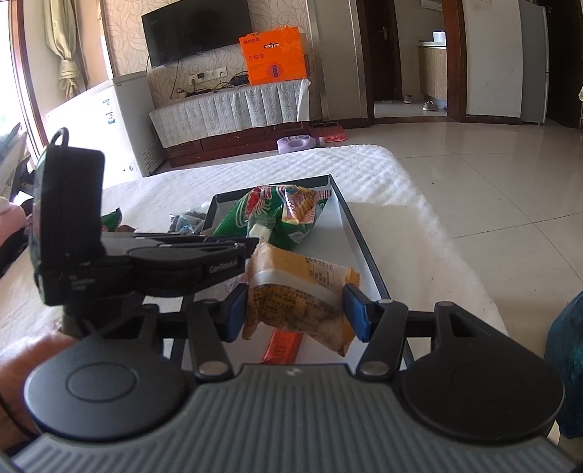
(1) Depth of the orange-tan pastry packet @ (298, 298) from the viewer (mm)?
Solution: 120
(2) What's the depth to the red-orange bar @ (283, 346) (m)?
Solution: 0.207
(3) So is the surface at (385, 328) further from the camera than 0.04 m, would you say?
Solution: Yes
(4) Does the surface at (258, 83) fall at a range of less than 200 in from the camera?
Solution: Yes
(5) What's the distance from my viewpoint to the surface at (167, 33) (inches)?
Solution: 64.5
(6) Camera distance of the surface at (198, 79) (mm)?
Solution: 1975
